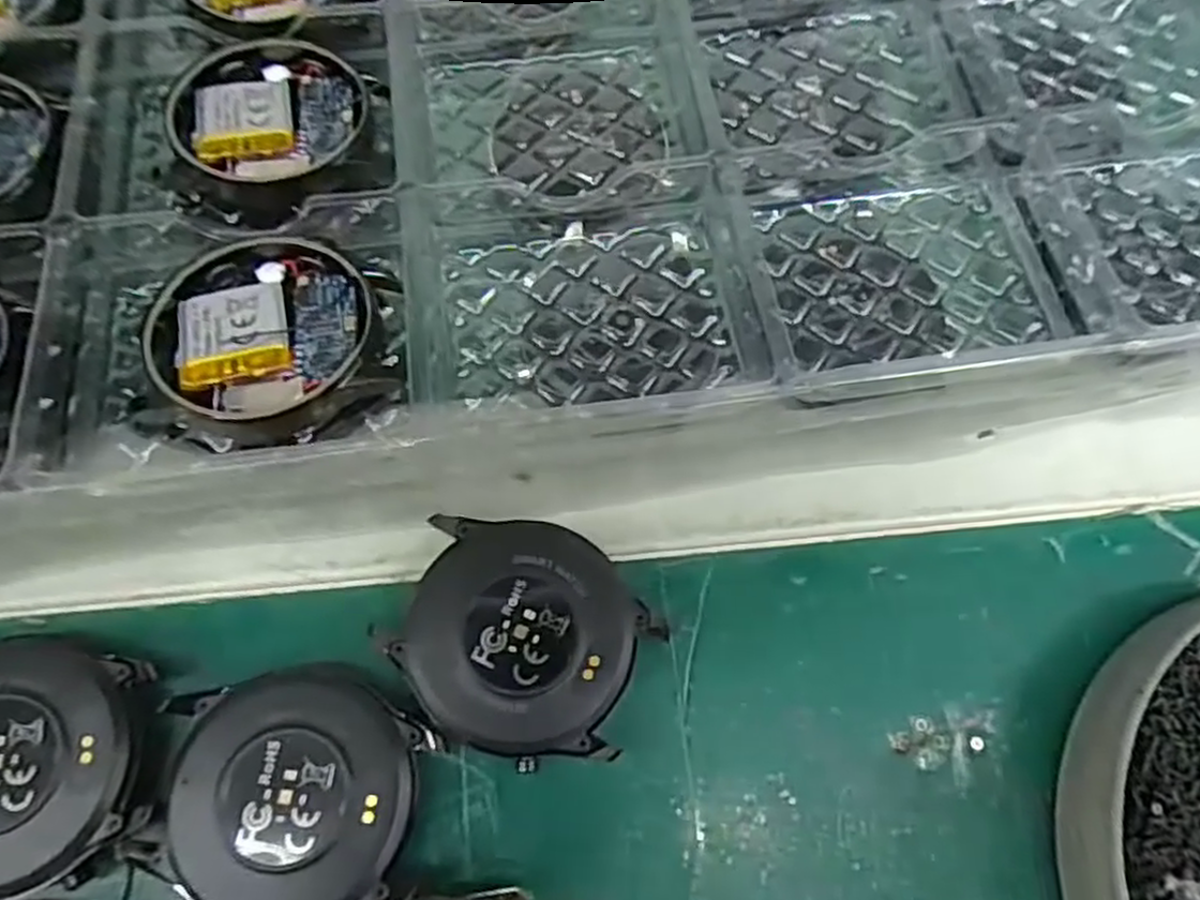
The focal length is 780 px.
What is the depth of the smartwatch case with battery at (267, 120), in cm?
18.6
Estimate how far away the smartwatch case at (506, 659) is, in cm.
15.8
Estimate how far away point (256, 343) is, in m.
0.158
